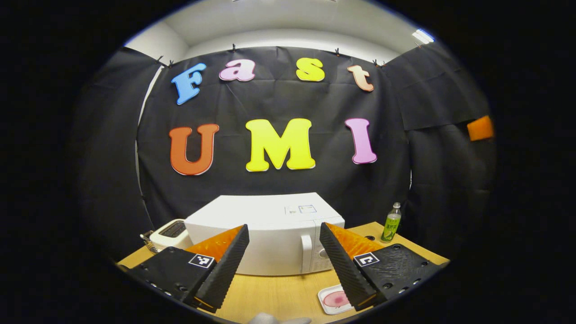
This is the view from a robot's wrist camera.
What is the distance between the camera and the white microwave at (269,234)? 27.3 cm.
What is the distance between the camera and the spot at pixel (359,161)? 70.9 cm.
What is the distance between the camera and the spot at pixel (339,94)? 72.7 cm.
